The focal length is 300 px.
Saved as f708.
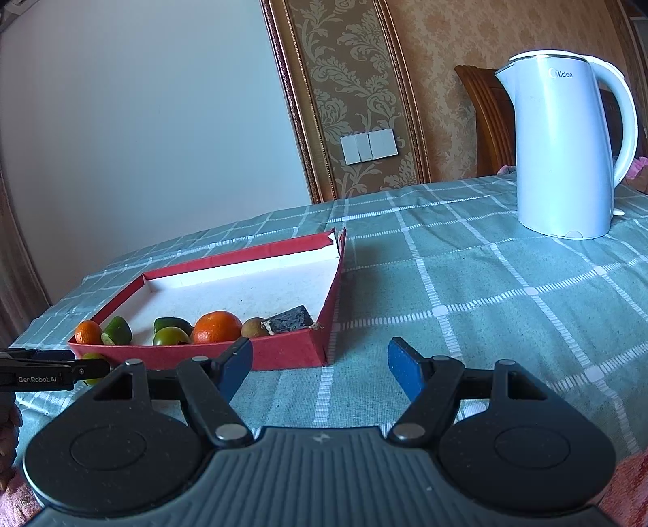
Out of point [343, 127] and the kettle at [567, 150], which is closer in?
kettle at [567, 150]
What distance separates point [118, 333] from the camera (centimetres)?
27.3
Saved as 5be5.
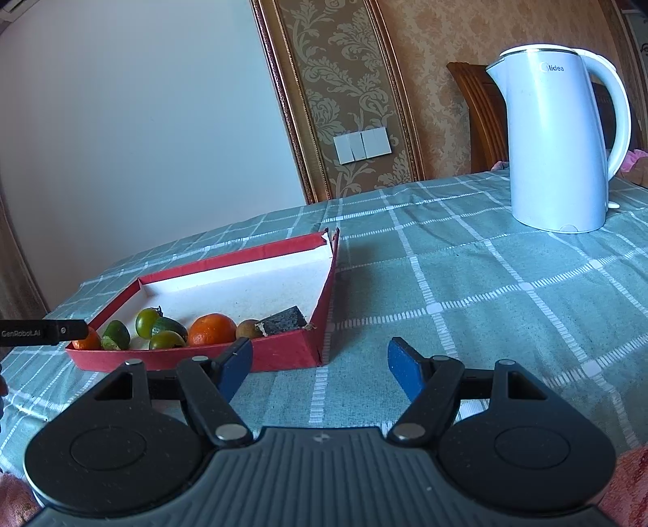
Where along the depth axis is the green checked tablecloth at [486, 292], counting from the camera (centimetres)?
23.0
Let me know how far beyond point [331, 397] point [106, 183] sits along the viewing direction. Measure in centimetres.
66.1
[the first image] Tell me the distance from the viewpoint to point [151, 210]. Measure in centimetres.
91.0
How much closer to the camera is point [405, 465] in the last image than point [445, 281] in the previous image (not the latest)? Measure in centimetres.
22.4
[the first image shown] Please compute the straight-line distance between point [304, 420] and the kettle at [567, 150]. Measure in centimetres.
37.9
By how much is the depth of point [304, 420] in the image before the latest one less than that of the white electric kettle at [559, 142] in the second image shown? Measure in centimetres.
7.4
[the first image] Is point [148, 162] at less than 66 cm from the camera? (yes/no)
No
